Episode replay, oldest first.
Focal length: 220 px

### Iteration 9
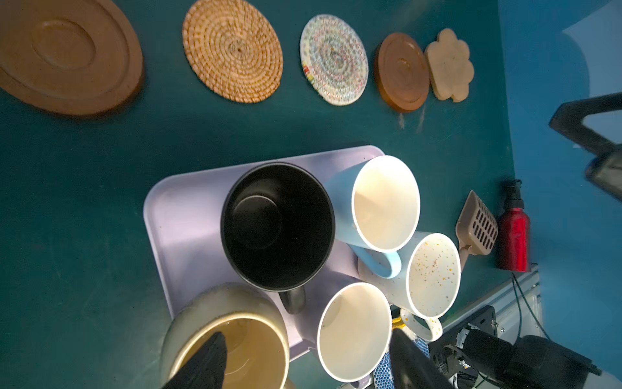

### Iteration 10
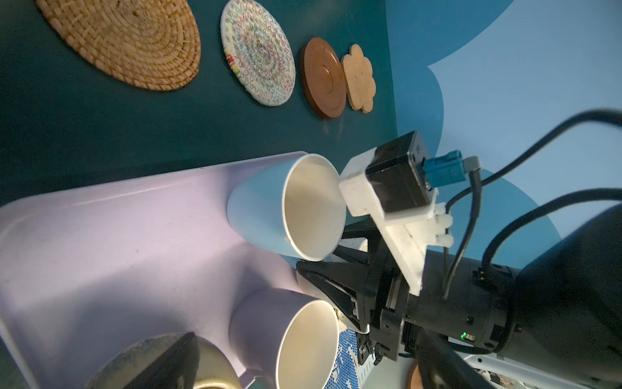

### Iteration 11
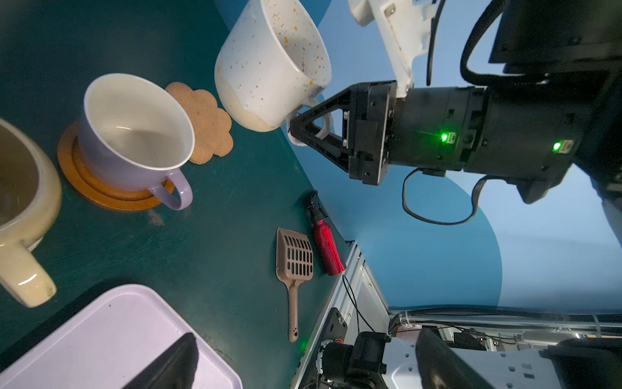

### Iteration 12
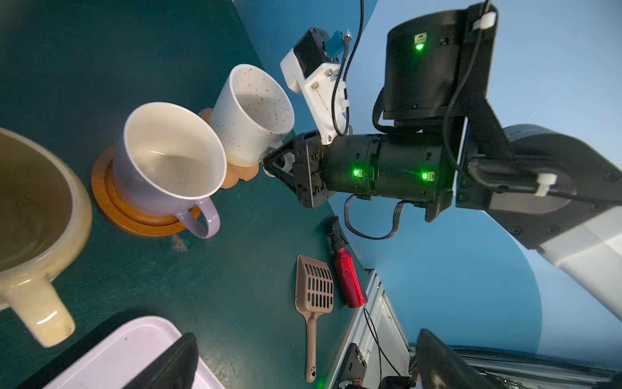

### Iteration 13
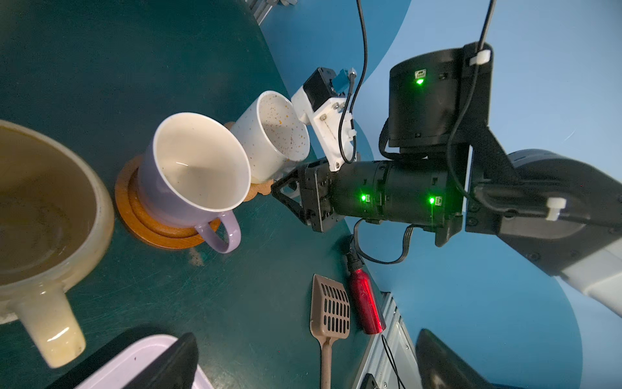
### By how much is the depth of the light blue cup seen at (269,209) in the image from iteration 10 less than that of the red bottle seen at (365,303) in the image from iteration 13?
26.3 cm

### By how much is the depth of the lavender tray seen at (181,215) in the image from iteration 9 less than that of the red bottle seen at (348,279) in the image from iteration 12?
24.0 cm

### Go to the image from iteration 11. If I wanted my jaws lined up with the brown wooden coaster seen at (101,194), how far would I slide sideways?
left 22.1 cm

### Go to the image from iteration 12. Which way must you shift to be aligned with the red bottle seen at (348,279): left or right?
right

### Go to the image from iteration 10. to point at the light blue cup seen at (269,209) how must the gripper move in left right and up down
left 2.7 cm; up 1.4 cm

